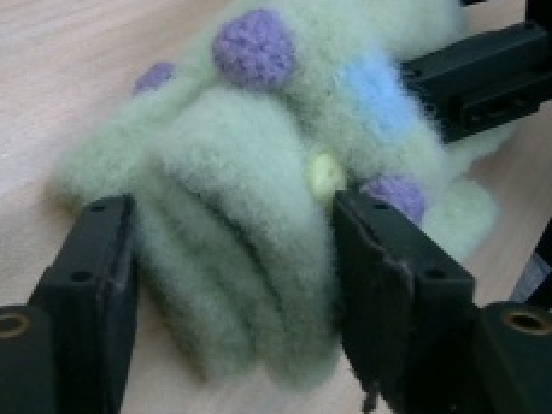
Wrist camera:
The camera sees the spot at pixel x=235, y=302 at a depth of 0.107 metres.
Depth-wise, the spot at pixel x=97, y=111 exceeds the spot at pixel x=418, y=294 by 0.048 metres.
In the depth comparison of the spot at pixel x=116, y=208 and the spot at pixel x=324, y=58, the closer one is the spot at pixel x=116, y=208.
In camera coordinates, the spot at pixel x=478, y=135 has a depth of 0.142 metres.
